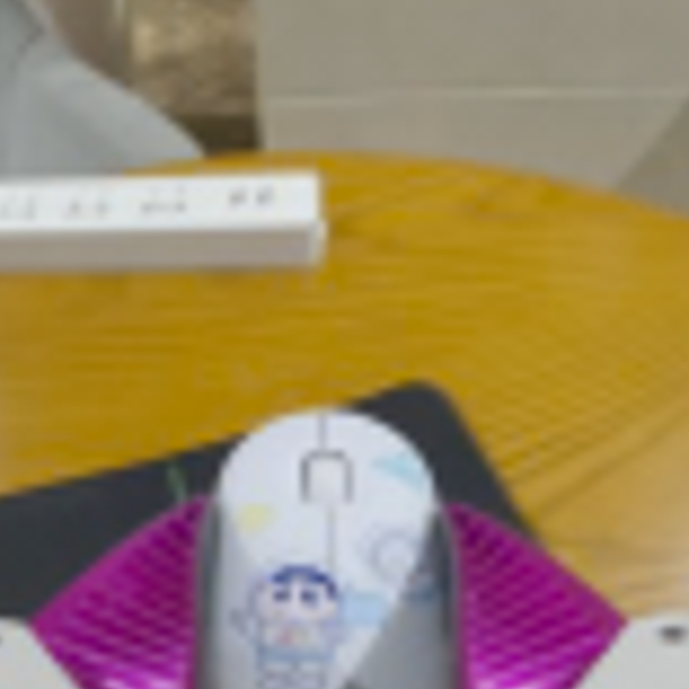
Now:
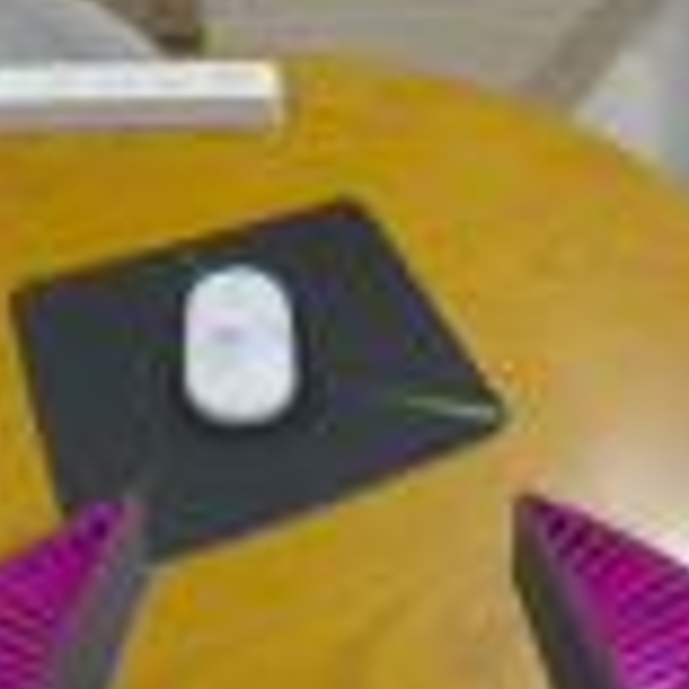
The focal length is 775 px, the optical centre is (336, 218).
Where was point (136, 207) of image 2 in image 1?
[109, 395]
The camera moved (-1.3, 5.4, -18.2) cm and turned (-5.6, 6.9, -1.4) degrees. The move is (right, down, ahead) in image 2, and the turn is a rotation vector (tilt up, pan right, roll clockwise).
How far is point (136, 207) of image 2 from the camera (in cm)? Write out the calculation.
In image 1: (109, 395)
Lens distortion: too large to triangulate
Depth by eye ≈ 52.1 cm
